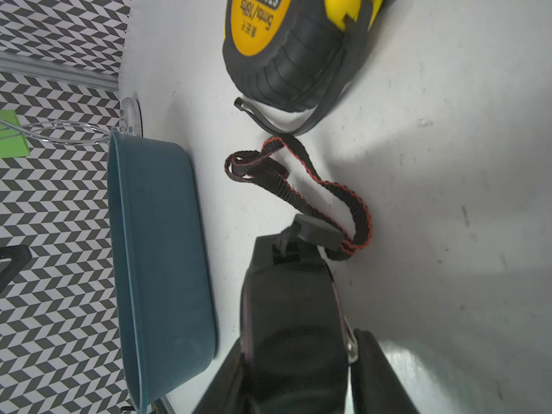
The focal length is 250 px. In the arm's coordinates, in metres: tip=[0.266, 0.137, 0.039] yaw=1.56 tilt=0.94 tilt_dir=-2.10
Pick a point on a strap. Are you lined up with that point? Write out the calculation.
Strap: at (267, 178)
Spot straight below the gripper: (339, 314)
Offset right in the picture ~ -0.025 m
Offset up in the picture ~ 0.058 m
Picture right, in the arm's axes = (cos(yaw), sin(yaw)) = (cos(1.56), sin(1.56)) = (0.011, 1.000)
Picture up, in the arm's axes = (-sin(yaw), cos(yaw)) = (-1.000, 0.011)
Move = offset right * picture right + offset up * picture up = -0.025 * (0.011, 1.000) + 0.058 * (-1.000, 0.011) = (-0.058, -0.024) m
New position = tip + move = (0.266, 0.137) + (-0.058, -0.024) = (0.208, 0.113) m
Length of the move = sqrt((-0.058)**2 + (-0.024)**2) = 0.063 m
Lined up (within 0.02 m)? 0.063 >= 0.02, so no
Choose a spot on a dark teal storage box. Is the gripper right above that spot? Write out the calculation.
Dark teal storage box: at (168, 330)
Spot straight below the gripper: (339, 314)
Offset right in the picture ~ -0.133 m
Offset up in the picture ~ -0.050 m
Picture right, in the arm's axes = (cos(yaw), sin(yaw)) = (cos(1.56), sin(1.56)) = (0.011, 1.000)
Picture up, in the arm's axes = (-sin(yaw), cos(yaw)) = (-1.000, 0.011)
Move = offset right * picture right + offset up * picture up = -0.133 * (0.011, 1.000) + (-0.050) * (-1.000, 0.011) = (0.049, -0.134) m
New position = tip + move = (0.266, 0.137) + (0.049, -0.134) = (0.315, 0.003) m
Length of the move = sqrt(0.049**2 + (-0.134)**2) = 0.143 m
Lined up (within 0.02 m)? 0.143 >= 0.02, so no
